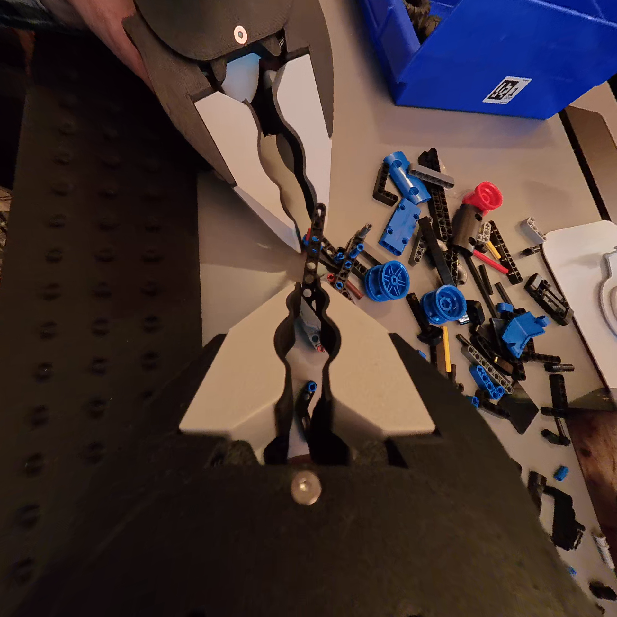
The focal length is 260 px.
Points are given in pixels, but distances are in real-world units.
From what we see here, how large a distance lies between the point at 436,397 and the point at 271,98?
6.47 inches

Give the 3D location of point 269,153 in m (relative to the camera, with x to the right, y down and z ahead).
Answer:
(-0.034, -0.134, 0.225)

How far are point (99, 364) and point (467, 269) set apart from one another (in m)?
0.302

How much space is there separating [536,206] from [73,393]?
464 mm

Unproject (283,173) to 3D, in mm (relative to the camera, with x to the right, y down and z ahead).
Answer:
(-21, -117, 224)

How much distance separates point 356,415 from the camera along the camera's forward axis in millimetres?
67

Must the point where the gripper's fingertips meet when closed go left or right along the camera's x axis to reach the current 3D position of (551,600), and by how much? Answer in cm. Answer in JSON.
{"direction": "right", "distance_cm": 3.5}

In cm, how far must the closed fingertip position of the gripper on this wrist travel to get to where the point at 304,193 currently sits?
7.1

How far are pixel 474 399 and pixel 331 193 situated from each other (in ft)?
0.704

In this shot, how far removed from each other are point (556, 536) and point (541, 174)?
15.24 inches

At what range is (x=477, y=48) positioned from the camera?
0.238 meters

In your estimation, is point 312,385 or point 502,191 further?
point 502,191

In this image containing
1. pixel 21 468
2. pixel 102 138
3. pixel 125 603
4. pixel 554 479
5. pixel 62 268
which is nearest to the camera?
pixel 125 603

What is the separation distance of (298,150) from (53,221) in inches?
5.86

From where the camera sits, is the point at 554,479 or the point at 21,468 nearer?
the point at 21,468

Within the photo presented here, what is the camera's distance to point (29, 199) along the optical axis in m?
0.149

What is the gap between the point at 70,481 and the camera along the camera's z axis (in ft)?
0.407

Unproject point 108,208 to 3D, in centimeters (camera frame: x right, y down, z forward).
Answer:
(-12.3, -6.2, 16.0)

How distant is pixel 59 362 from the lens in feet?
0.441

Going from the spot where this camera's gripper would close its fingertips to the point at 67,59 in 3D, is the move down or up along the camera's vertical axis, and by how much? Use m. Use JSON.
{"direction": "up", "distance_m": 0.154}

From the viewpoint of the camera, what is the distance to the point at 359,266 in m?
0.218

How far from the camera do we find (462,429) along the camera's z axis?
64 mm

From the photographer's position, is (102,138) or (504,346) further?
(504,346)

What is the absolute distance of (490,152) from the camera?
0.313m

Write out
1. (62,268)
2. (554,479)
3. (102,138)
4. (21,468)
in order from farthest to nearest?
(554,479)
(102,138)
(62,268)
(21,468)

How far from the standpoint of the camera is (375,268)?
0.681 ft

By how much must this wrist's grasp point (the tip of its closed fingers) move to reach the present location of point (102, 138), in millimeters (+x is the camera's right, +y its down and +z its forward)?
(-135, -95, 16)
